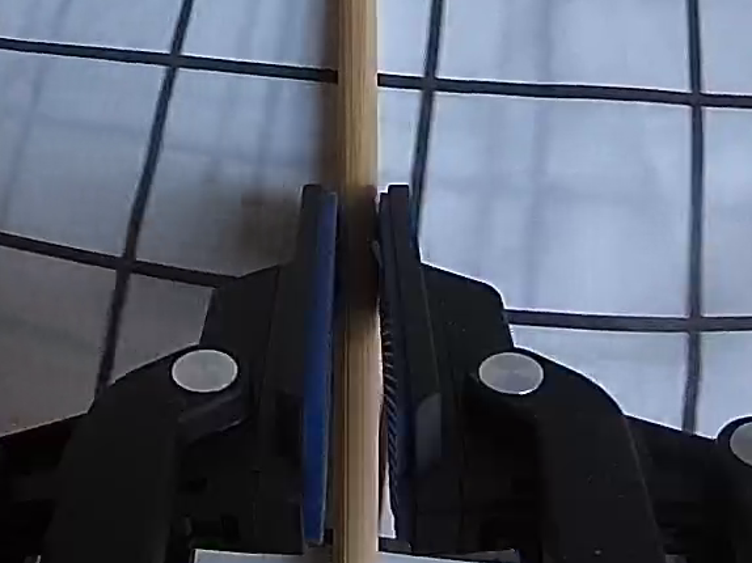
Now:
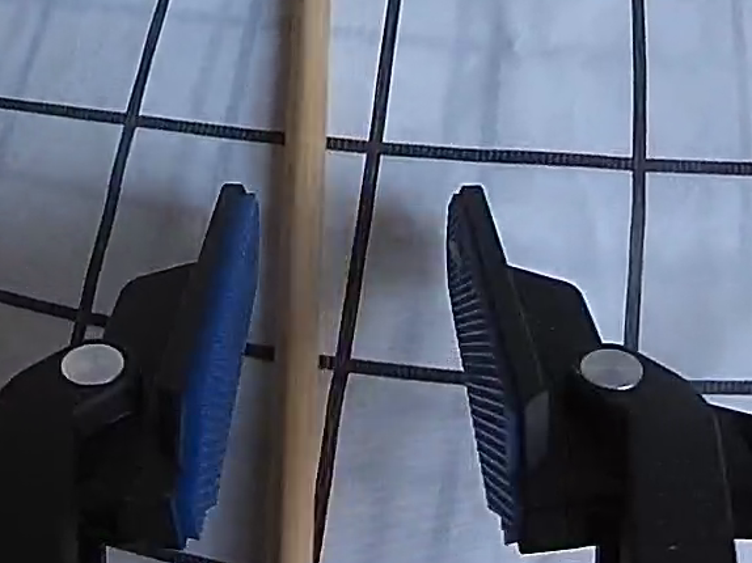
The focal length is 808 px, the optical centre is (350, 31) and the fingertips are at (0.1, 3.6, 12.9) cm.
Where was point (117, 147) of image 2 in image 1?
[159, 89]
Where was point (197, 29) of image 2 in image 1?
out of view
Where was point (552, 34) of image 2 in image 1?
out of view
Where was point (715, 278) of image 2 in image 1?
out of view
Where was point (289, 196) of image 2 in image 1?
[341, 134]
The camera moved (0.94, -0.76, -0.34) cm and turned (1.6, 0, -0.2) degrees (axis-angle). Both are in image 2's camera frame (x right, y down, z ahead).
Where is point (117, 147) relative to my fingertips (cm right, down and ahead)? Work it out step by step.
In image 1: (159, 89)
Lens distortion: too large to triangulate
Depth ≈ 15.0 cm
Right of the camera ≈ -4.5 cm
Down from the camera ≈ 2.2 cm
Offset = (right, down, depth) − fingertips = (-4.5, 2.2, 15.0) − (0.1, 3.6, 12.9) = (-4.6, -1.4, 2.1) cm
Would closing now pinch that exact spot? no
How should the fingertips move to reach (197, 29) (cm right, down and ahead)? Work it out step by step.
In image 1: out of view, so can't triangulate
Depth ≈ 16.0 cm
Right of the camera = (x − centre x) × depth ÷ focal length = (197 − 350) × 16.0 ÷ 808 = -3.0 cm
Down from the camera = (y − centre y) × depth ÷ focal length = (29 − 31) × 16.0 ÷ 808 = 0.0 cm
Offset = (right, down, depth) − fingertips = (-3.0, 0.0, 16.0) − (0.1, 3.6, 12.9) = (-3.1, -3.6, 3.1) cm
Would closing now pinch that exact spot? no
